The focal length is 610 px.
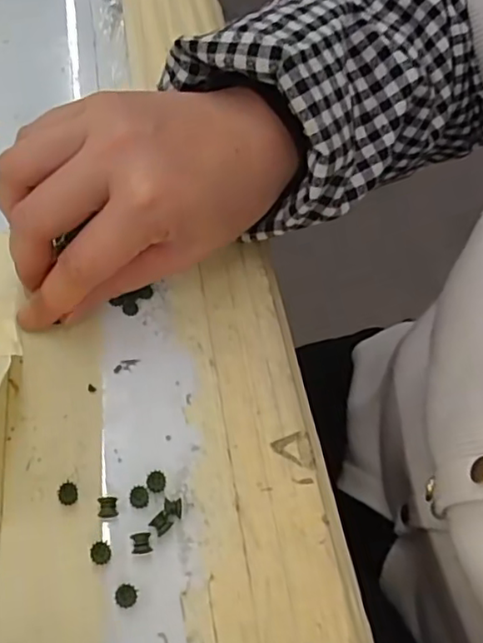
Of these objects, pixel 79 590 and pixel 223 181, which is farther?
pixel 223 181

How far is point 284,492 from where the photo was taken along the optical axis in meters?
0.244

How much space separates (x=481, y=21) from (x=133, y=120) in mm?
208

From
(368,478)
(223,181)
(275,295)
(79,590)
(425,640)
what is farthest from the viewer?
(368,478)

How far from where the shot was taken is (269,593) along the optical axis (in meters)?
0.223

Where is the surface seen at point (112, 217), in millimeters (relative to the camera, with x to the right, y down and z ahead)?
(-48, -38, 218)

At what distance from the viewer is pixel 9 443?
0.230 m

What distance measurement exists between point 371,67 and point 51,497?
0.233 m

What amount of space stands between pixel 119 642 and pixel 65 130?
188 mm

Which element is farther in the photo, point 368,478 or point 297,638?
point 368,478

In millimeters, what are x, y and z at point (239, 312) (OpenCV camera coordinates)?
(-3, -4, 283)

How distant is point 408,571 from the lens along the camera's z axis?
1.124ft

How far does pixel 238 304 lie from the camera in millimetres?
285

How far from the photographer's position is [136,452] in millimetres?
239

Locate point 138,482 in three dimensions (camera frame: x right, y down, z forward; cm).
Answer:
(-4.1, 6.3, 23.2)

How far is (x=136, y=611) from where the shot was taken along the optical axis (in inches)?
8.23

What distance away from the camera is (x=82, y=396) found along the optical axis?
0.808 ft

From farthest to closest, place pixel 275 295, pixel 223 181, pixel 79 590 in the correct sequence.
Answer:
pixel 275 295 → pixel 223 181 → pixel 79 590

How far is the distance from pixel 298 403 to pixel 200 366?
44 mm

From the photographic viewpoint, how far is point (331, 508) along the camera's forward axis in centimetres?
24.5

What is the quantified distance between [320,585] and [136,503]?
0.237 ft

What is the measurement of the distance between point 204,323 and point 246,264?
40 millimetres

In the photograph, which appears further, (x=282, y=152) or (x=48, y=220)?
(x=282, y=152)
